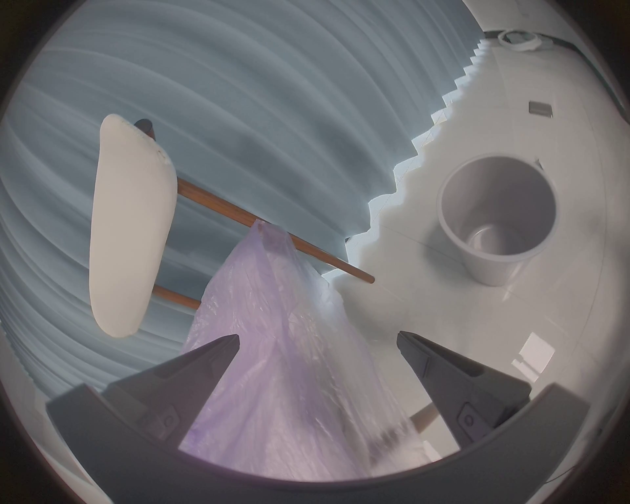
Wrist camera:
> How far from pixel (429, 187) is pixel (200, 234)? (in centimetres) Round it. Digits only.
78
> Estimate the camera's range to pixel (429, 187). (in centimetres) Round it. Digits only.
54
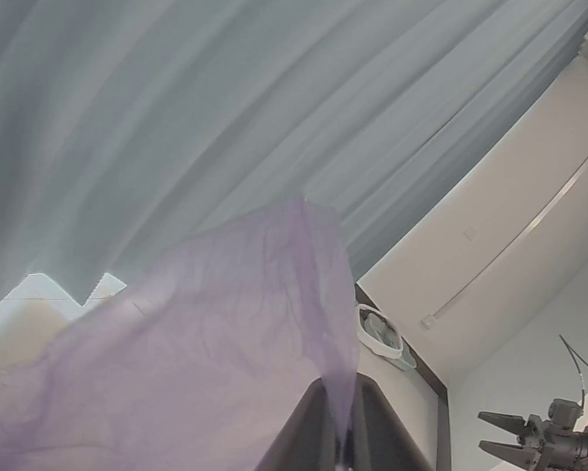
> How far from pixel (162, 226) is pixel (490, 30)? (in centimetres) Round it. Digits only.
104
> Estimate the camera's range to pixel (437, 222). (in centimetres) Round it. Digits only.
180
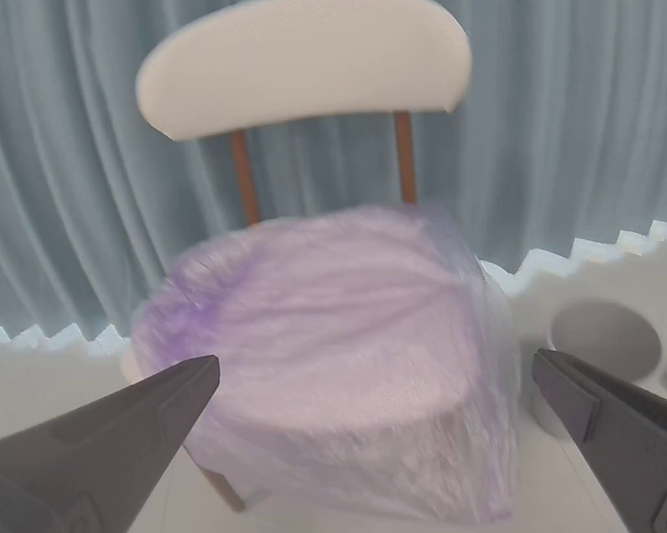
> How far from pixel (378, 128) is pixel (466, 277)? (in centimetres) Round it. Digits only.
38
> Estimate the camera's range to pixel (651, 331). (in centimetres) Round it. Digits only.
45
